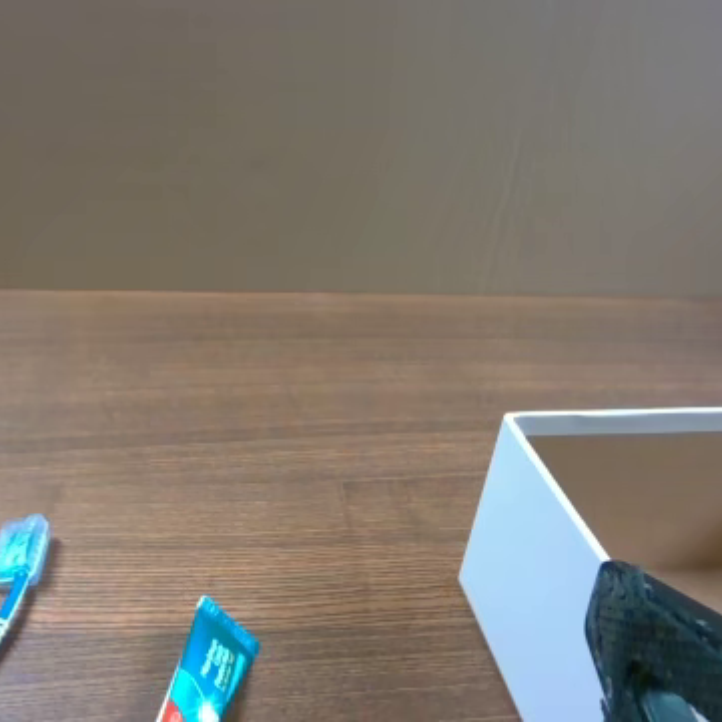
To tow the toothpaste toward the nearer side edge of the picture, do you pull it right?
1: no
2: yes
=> 1
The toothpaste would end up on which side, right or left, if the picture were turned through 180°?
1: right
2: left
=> 1
